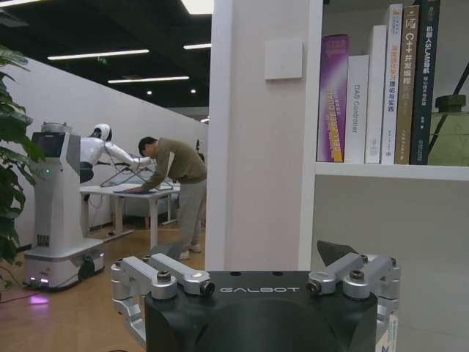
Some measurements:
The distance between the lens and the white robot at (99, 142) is 270.9 cm.
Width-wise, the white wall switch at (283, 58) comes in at 8.6 cm.
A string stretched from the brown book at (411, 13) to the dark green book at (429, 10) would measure 2.3 cm.
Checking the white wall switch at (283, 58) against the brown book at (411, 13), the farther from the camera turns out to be the white wall switch.
